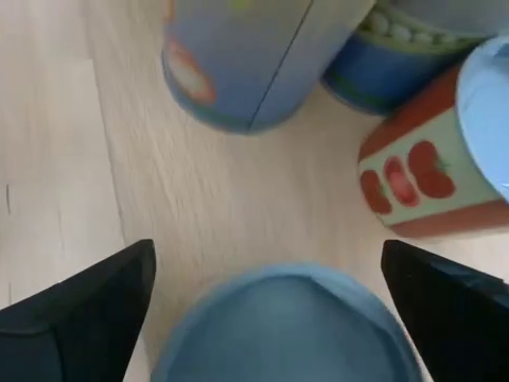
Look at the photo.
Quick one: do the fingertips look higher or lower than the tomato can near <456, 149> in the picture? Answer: In the picture, the fingertips appear lower than the tomato can near <456, 149>.
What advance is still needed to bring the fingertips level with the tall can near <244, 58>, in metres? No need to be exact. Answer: Around 0.01 metres to go.
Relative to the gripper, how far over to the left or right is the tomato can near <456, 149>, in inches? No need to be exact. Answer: I'd say 2 inches to the right.
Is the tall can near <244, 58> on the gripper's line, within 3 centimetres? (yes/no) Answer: no
